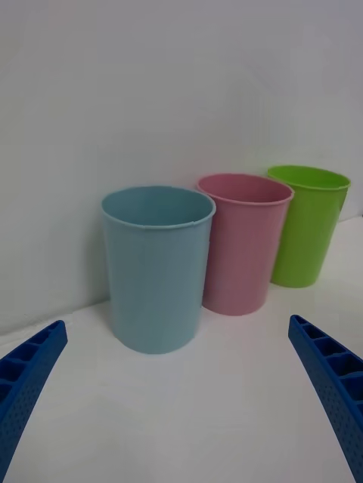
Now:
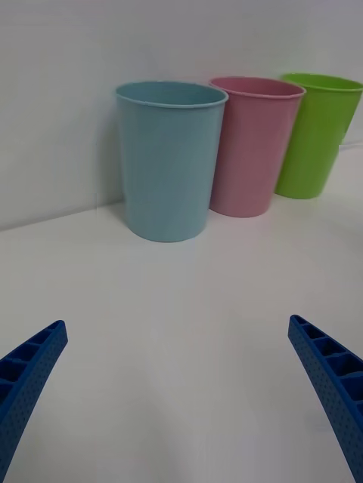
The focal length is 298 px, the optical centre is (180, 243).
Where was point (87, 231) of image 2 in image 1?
[70, 340]
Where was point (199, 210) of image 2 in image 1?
[190, 318]
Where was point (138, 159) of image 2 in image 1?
[124, 274]
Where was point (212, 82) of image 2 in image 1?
[200, 185]
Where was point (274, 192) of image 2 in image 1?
[270, 281]
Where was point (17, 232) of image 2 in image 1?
out of view
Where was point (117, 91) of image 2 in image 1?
[103, 206]
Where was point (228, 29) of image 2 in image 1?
[213, 134]
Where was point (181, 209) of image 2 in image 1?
[171, 321]
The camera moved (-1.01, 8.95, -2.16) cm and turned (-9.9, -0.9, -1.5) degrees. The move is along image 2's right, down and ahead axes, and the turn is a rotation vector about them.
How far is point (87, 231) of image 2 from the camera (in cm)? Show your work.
Match in image 1: (70, 340)
Lens distortion: small
Without the rotation = (70, 340) rotated by (9.9, 0.9, 1.5) degrees = (78, 283)
Disparity in y = 283 - 231 = 52 px
Pixels from centre = 283 - 243 = 40 px
Depth = (focal length · move down - pixels from centre · move ahead) / disparity = (298 · 8.95 - 40 · (-2.16)) / 52 = (2667.1 - (-86.4)) / 52 = 2753.5 / 52 = 53.0 cm
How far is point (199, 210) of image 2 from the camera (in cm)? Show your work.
Match in image 1: (190, 318)
Lens distortion: small
Without the rotation = (190, 318) rotated by (9.9, 0.9, 1.5) degrees = (193, 265)
Disparity in y = 265 - 210 = 55 px
Pixels from centre = 265 - 243 = 22 px
Depth = (focal length · move down - pixels from centre · move ahead) / disparity = (298 · 8.95 - 22 · (-2.16)) / 55 = (2667.1 - (-47.52)) / 55 = 2714.62 / 55 = 49.4 cm
